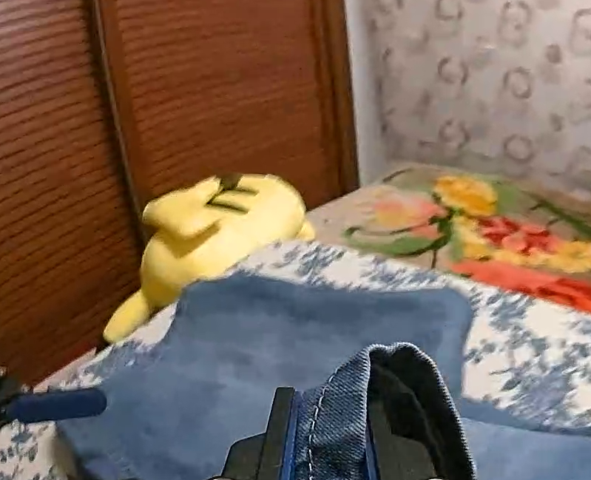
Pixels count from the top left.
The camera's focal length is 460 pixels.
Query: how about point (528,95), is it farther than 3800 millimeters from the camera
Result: no
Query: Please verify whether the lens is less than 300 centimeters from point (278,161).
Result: yes
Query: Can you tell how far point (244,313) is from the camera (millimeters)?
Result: roughly 364 millimeters
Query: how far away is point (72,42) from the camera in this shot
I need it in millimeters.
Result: roughly 796 millimeters
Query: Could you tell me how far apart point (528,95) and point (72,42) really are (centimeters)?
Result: roughly 180.5 centimeters
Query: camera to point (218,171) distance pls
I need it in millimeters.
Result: roughly 1122 millimeters
